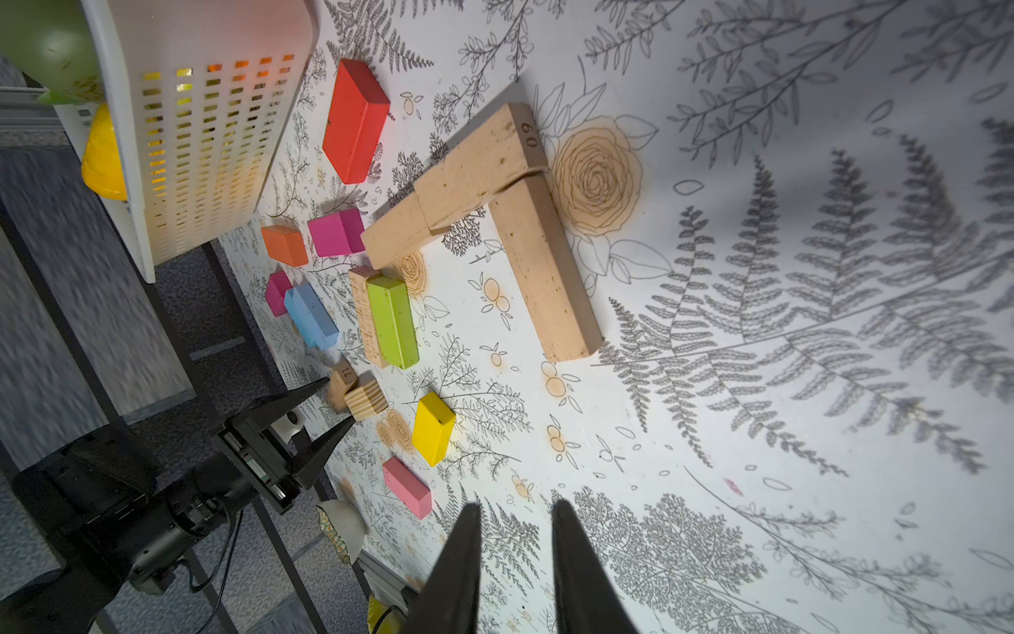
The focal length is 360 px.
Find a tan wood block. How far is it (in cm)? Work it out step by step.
Position in the image: (523, 210)
Edges: (518, 281), (574, 260)
Span in pixels = √((574 − 518)² + (281 − 260)²) = 60 px
True span ≈ 2.7 cm
Distance = focal length × true span / span in pixels = 360 × 2.7 / 60 = 16.2 cm
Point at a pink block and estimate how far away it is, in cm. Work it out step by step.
Position in the image: (403, 483)
Edges: (384, 463), (430, 511)
Span in pixels = √((430 − 384)² + (511 − 463)²) = 66 px
True span ≈ 6.6 cm
Distance = focal length × true span / span in pixels = 360 × 6.6 / 66 = 36.0 cm
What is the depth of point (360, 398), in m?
0.34
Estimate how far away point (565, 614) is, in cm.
7.0
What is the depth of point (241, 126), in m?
0.24
